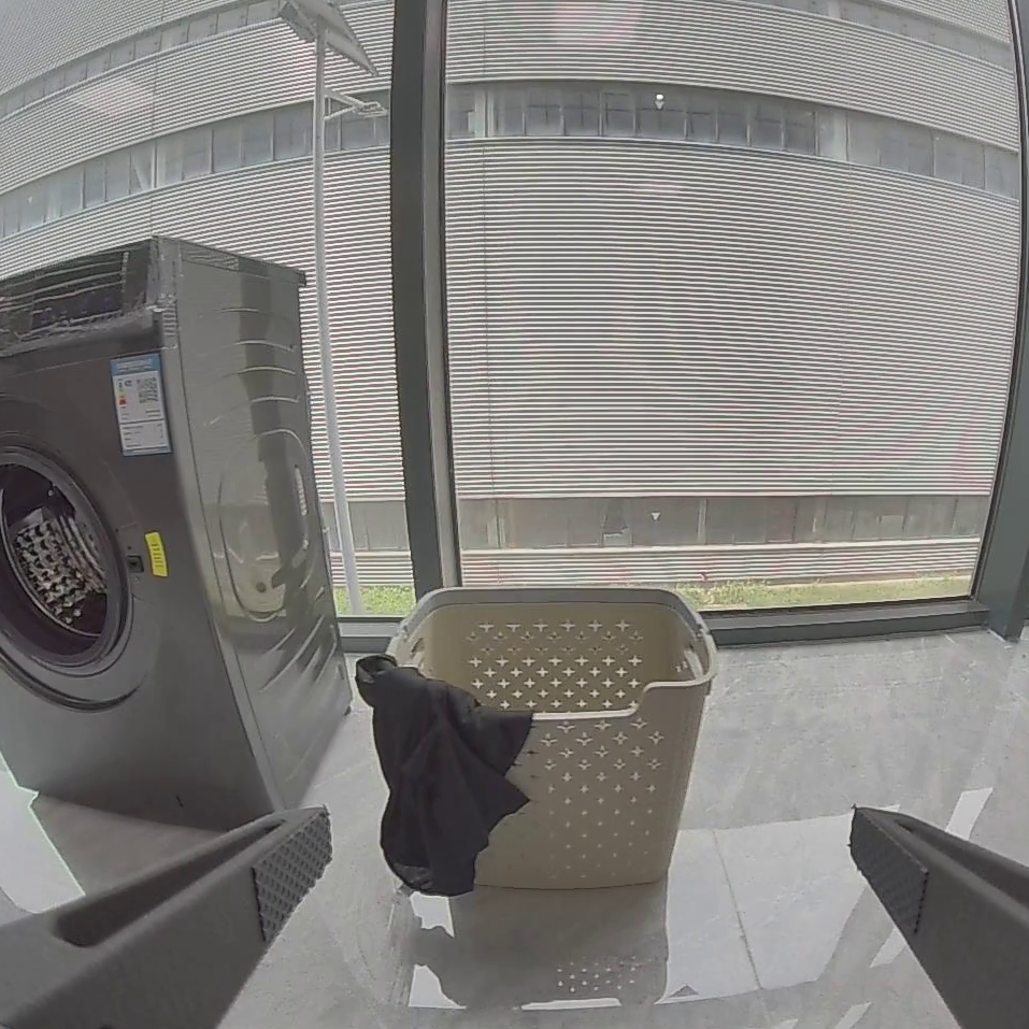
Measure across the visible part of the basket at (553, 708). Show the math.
Actual size ≈ 41.7 cm
Opposite edges: (553, 588), (553, 888)
Size in pixels = 888 - 588 = 300 px
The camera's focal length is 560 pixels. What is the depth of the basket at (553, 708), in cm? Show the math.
Depth = focal length · actual size / size in pixels = 560 · 41.7 / 300 = 77.8 cm
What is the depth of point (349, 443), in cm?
115.0
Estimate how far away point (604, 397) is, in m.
1.169
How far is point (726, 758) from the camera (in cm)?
93.6
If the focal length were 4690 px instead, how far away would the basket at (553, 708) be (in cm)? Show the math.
Depth = focal length · actual size / size in pixels = 4690 · 41.7 / 300 = 651.9 cm
